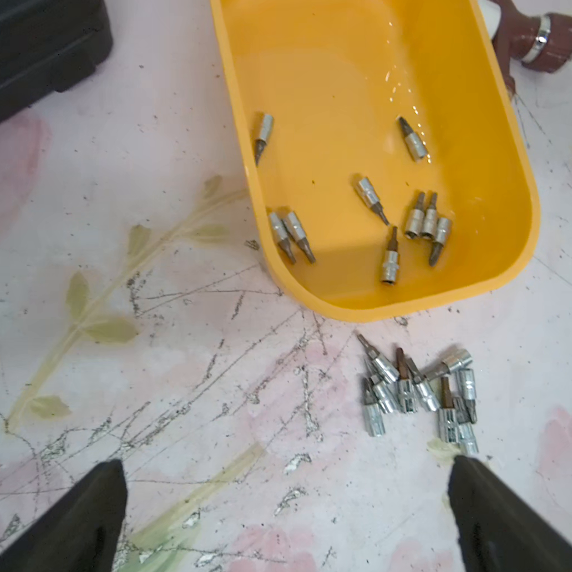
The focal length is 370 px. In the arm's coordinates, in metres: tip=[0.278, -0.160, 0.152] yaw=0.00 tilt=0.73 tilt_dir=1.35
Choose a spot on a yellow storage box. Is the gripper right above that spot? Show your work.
Yellow storage box: pixel (338, 62)
Going straight down, the gripper lands at: (245, 415)
Offset right in the image ≈ 0.062 m
Offset up in the image ≈ 0.232 m
Image right, in the arm's axes = (cos(yaw), sin(yaw)) = (cos(0.00), sin(0.00)) = (1.000, 0.000)
Image up, in the arm's axes = (-sin(yaw), cos(yaw)) = (0.000, 1.000)
Move = offset right × image right + offset up × image up = 0.062 × (1.000, 0.000) + 0.232 × (0.000, 1.000) = (0.062, 0.232) m
Goal = tip + move = (0.278, -0.160) + (0.062, 0.232) = (0.340, 0.072) m
Length of the move = √(0.062² + 0.232²) = 0.240 m
Lined up (within 0.02 m)? 0.240 ≥ 0.02, so no
